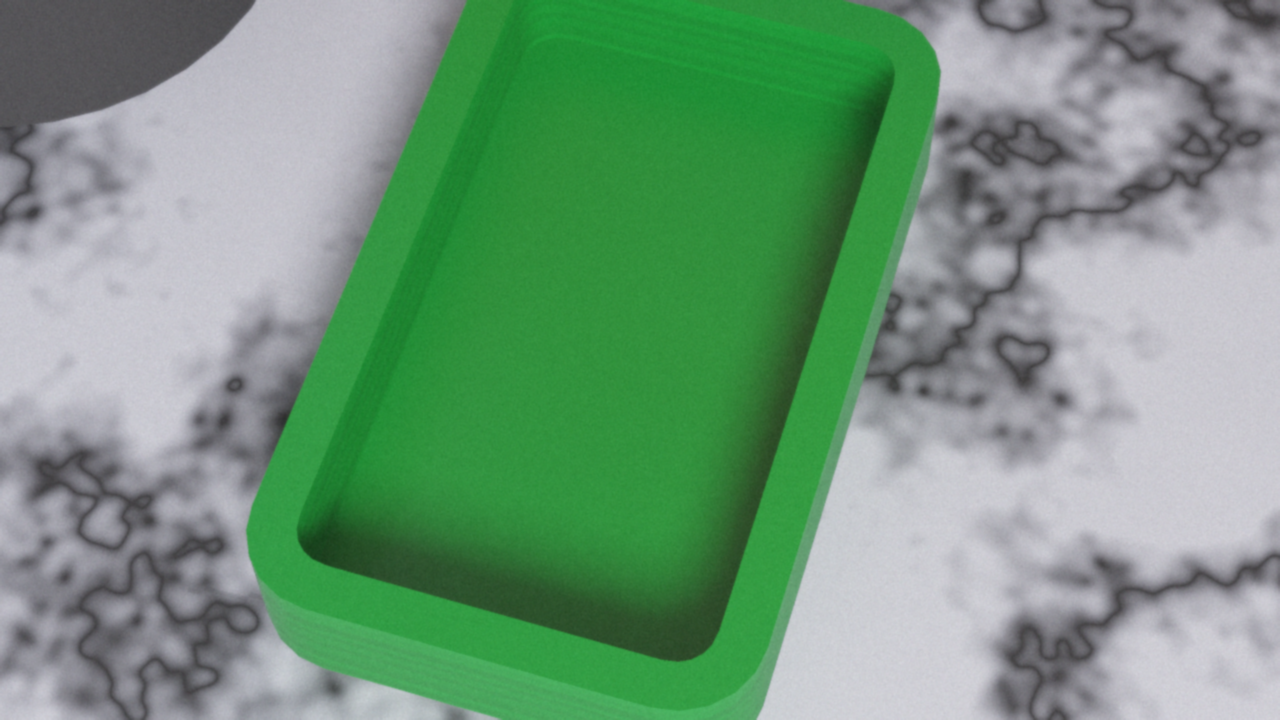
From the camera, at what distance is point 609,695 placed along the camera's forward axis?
13.46 inches

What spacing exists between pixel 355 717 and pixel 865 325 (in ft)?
0.299

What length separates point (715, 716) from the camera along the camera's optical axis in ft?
1.133

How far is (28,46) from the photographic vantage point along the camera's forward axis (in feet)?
1.300

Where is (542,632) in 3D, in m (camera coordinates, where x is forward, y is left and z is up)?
(0.347, 0.013, -0.037)

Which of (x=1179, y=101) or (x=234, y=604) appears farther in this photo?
(x=1179, y=101)

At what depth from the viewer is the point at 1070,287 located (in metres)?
0.396

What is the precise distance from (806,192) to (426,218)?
61 millimetres

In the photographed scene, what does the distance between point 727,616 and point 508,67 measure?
105mm

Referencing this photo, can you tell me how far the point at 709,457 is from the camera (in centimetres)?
37.9

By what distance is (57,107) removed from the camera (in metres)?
0.411

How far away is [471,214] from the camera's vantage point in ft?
1.313

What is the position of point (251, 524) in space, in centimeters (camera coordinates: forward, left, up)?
(35.5, 5.3, -2.3)

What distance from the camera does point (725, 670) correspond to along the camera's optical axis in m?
0.343

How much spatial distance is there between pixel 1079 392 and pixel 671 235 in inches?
2.61

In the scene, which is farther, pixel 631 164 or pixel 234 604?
pixel 631 164

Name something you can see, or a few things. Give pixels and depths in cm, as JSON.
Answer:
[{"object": "tray", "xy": [600, 357], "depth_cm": 38.7}]
